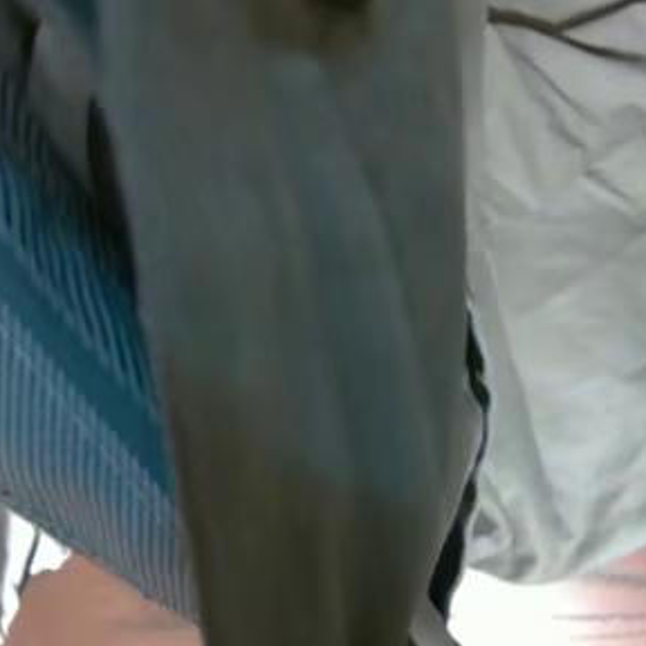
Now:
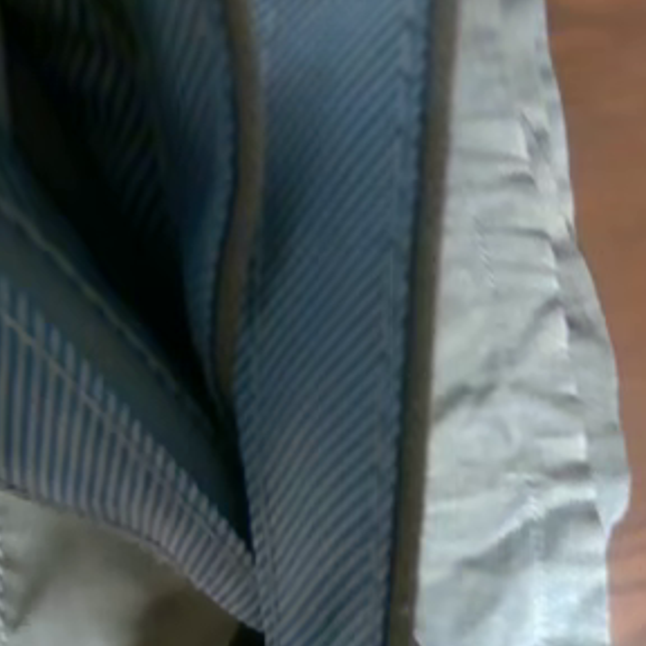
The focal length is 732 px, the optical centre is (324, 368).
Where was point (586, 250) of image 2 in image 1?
out of view
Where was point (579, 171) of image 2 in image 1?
out of view
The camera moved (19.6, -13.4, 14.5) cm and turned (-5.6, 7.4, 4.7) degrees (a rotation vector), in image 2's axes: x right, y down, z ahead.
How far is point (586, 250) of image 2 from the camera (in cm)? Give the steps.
Same point in image 1: out of view, so can't triangulate
Depth by eye ~ 21.3 cm
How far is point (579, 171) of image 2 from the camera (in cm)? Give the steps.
Same point in image 1: out of view, so can't triangulate
Depth by eye ~ 20.6 cm
